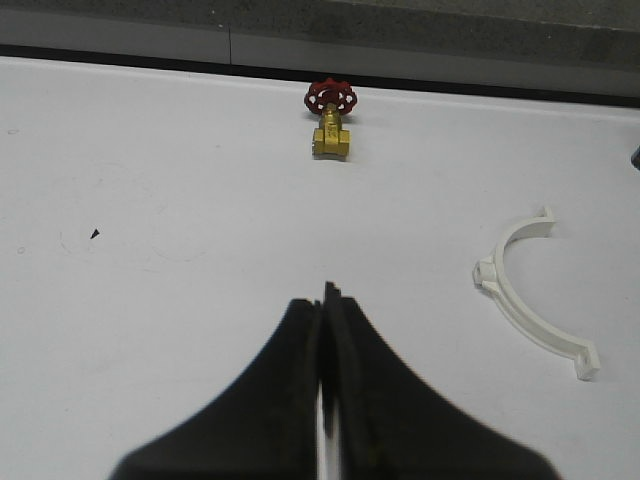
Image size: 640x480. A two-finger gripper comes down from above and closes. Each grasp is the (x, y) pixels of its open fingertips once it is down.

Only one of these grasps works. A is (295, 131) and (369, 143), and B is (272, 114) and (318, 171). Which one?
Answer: A

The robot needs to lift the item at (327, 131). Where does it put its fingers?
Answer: [[298, 107], [344, 162]]

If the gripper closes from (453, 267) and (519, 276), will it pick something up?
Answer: Yes

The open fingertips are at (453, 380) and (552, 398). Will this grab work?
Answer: No

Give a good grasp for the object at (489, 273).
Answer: [[461, 273], [513, 281]]

